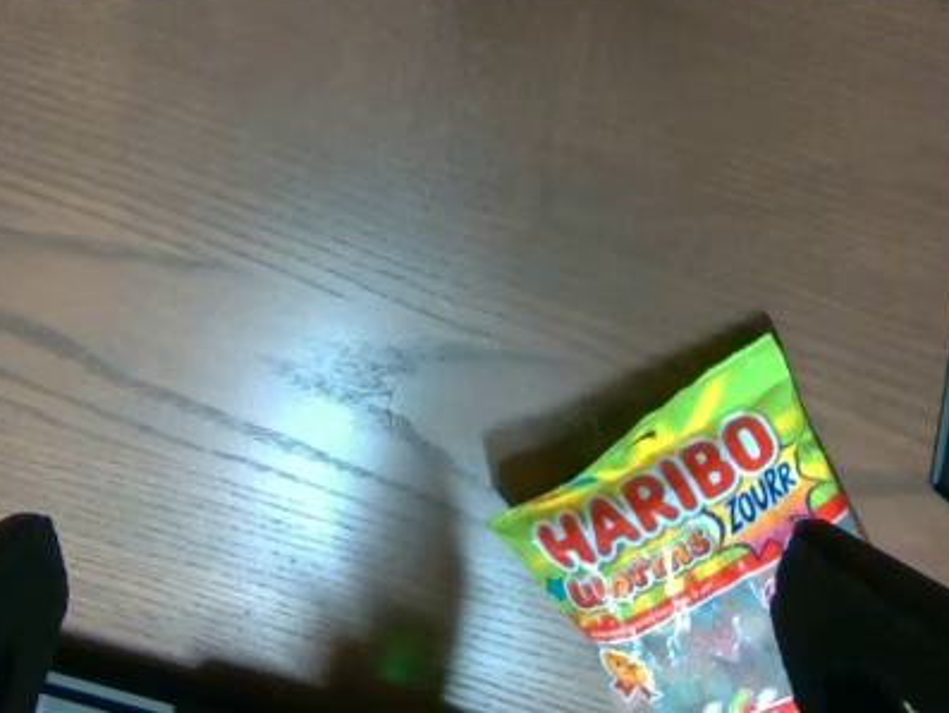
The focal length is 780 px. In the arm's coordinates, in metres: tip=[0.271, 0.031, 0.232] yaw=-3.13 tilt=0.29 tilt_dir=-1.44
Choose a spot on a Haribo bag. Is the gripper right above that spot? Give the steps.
Haribo bag: at (649, 544)
Spot straight below the gripper: (430, 268)
Error right in the image ≈ 0.094 m
Error up in the image ≈ -0.111 m
Image right, in the arm's axes = (cos(yaw), sin(yaw)) = (cos(-3.13), sin(-3.13)) = (-1.000, -0.012)
Image up, in the arm's axes = (-sin(yaw), cos(yaw)) = (0.012, -1.000)
Move = error right * image right + error up * image up = 0.094 * (-1.000, -0.012) + (-0.111) * (0.012, -1.000) = (-0.095, 0.110) m
New position = tip + move = (0.271, 0.031) + (-0.095, 0.110) = (0.176, 0.141) m
Length of the move = sqrt((-0.095)^2 + 0.110^2) = 0.145 m
Lined up (within 0.02 m)? 0.145 >= 0.02, so no
